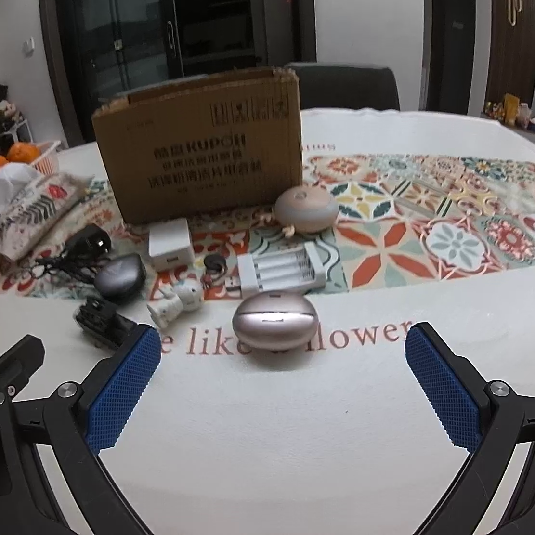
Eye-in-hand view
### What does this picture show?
It shows a gripper with blue pads facing a table where small gadgets and a cardboard box are laid out.

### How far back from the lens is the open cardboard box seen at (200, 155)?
Approx. 12.0 inches

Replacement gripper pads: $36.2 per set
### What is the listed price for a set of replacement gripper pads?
A set of replacement gripper pads is listed at $36.2.

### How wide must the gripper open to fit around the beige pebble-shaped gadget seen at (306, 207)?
Approx. 2.7 inches

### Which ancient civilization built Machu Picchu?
The Inca

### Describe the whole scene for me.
A white table with a colourful patterned band across it holds a cardboard box and a scatter of small items, including a shiny oval case, a white cube and a white battery holder. Two blue-padded gripper jaws reach in from the lower left and right. Behind the table are a dark chair, pale walls and dark doors or cabinets.

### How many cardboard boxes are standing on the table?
One

